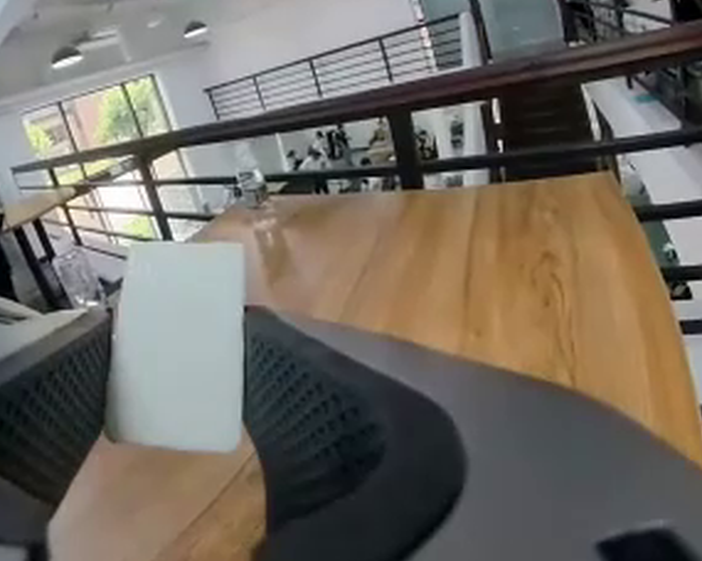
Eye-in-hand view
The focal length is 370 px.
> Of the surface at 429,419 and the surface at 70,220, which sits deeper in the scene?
The surface at 70,220 is the more distant one.
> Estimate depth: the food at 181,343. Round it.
Roughly 10 cm.
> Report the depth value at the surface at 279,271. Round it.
Looks like 78 cm.
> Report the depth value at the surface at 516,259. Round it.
66 cm or so.
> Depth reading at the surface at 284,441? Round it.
It's 11 cm away.
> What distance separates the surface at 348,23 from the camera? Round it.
501 cm from the camera.
